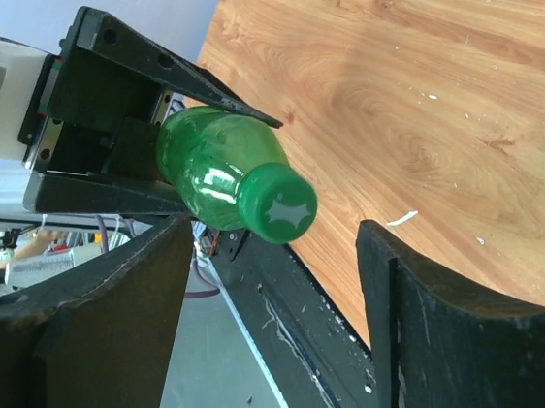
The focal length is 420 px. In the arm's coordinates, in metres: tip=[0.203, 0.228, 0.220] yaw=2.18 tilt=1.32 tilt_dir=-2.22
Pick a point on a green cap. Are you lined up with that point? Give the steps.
Green cap: at (274, 194)
Where the gripper would land, going straight down: (523, 256)
Gap right in the image ≈ -0.006 m
Gap up in the image ≈ 0.013 m
Image right, in the arm's axes = (cos(yaw), sin(yaw)) = (cos(2.18), sin(2.18)) = (-0.572, 0.820)
Image up, in the arm's axes = (-sin(yaw), cos(yaw)) = (-0.820, -0.572)
Move = gap right · image right + gap up · image up = -0.006 · (-0.572, 0.820) + 0.013 · (-0.820, -0.572) = (-0.007, -0.012) m
New position = tip + move = (0.203, 0.228) + (-0.007, -0.012) = (0.196, 0.216) m
Distance to move = √((-0.007)² + (-0.012)²) = 0.014 m
Lined up (within 0.02 m)? 0.014 < 0.02, so yes
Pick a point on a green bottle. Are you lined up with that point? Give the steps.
Green bottle: at (238, 184)
Where the gripper would land, going straight down: (523, 256)
Gap right in the image ≈ -0.027 m
Gap up in the image ≈ 0.020 m
Image right, in the arm's axes = (cos(yaw), sin(yaw)) = (cos(2.18), sin(2.18)) = (-0.572, 0.820)
Image up, in the arm's axes = (-sin(yaw), cos(yaw)) = (-0.820, -0.572)
Move = gap right · image right + gap up · image up = -0.027 · (-0.572, 0.820) + 0.020 · (-0.820, -0.572) = (-0.001, -0.034) m
New position = tip + move = (0.203, 0.228) + (-0.001, -0.034) = (0.202, 0.194) m
Distance to move = √((-0.001)² + (-0.034)²) = 0.034 m
Lined up (within 0.02 m)? 0.034 ≥ 0.02, so no
